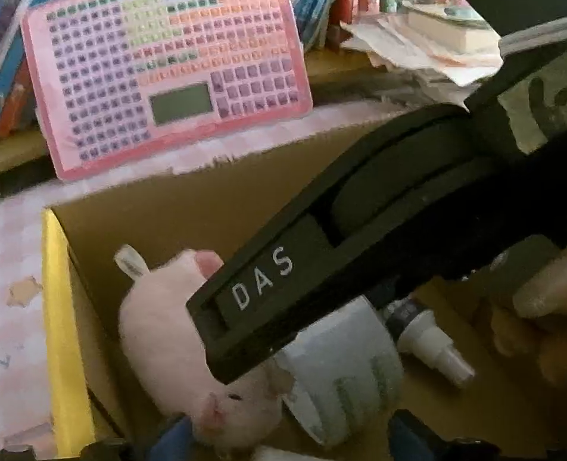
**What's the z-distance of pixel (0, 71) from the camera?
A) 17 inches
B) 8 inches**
A)

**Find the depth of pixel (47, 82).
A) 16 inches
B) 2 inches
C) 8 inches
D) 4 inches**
A)

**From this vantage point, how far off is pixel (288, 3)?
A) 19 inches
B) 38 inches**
A)

